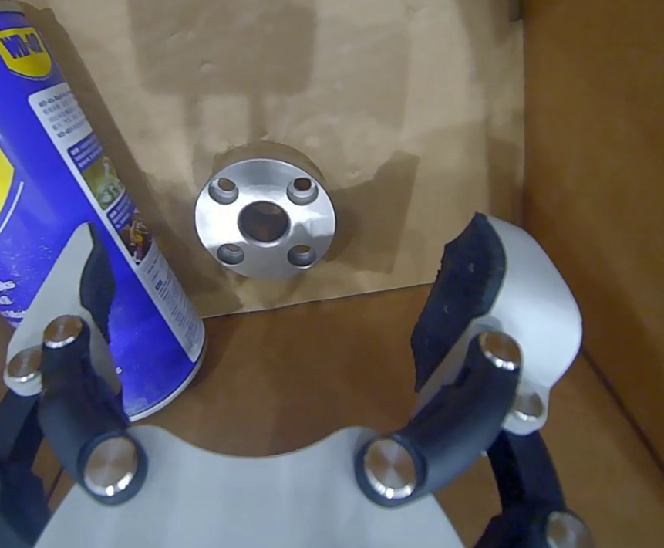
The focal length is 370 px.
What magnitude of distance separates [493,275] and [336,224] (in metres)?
0.091

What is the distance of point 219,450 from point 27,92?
0.468 ft

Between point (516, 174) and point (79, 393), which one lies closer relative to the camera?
point (79, 393)

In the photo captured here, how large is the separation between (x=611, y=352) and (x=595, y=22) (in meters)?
0.097

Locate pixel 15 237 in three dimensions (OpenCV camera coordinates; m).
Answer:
(-0.098, -0.010, 0.098)

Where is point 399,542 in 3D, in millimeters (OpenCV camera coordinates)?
(9, 38, 58)

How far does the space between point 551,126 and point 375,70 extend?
0.062 meters

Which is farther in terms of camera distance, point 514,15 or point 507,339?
point 514,15

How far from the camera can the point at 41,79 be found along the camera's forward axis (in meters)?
0.093

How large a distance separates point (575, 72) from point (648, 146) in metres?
0.031

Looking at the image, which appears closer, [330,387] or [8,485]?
[8,485]

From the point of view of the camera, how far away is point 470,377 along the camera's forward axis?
0.077 metres

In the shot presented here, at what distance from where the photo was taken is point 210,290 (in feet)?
0.633

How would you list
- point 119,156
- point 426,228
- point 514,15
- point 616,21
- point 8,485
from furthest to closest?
point 426,228 → point 119,156 → point 514,15 → point 616,21 → point 8,485

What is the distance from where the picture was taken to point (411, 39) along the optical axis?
122 mm

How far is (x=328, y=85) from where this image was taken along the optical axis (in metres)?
0.130

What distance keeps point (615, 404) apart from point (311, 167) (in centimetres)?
12.8

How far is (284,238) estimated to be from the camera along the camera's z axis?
0.148 m

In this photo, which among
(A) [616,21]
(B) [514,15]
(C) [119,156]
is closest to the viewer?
(A) [616,21]

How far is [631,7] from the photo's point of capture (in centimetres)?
7.8

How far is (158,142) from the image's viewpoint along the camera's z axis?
0.457ft

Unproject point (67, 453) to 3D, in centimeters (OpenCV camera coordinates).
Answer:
(-4.7, 3.3, 6.3)

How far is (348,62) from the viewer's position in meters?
0.125
